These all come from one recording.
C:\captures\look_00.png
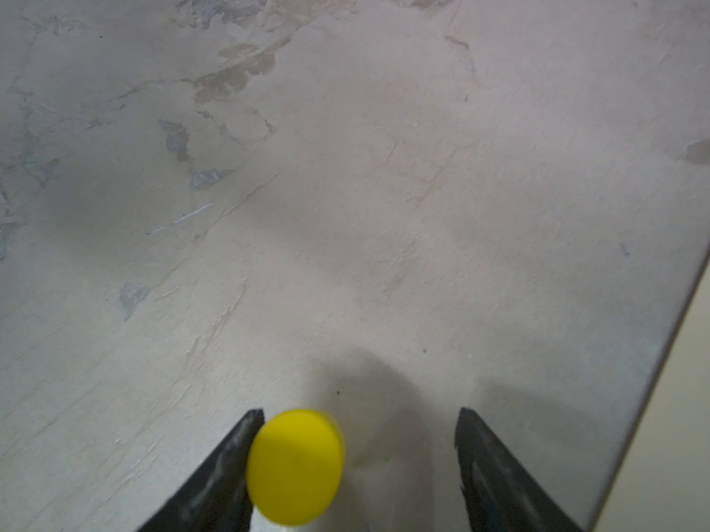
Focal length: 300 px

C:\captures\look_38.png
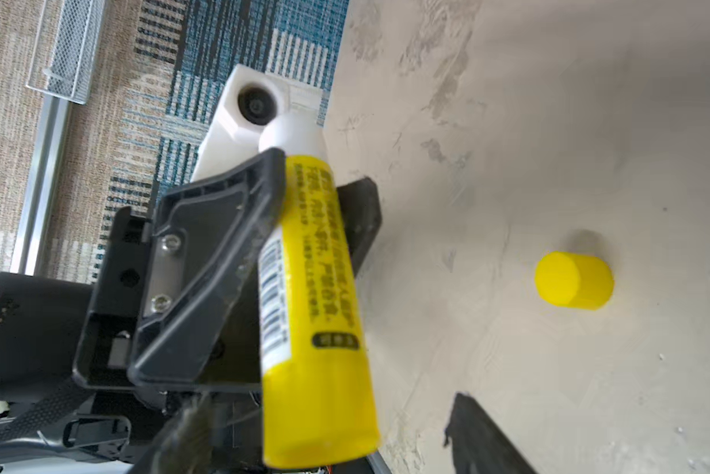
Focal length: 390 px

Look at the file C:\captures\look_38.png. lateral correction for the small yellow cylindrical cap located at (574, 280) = right
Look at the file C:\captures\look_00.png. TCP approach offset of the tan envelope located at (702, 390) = 10 millimeters
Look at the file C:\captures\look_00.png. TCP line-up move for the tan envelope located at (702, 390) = right: 117 millimeters and up: 4 millimeters
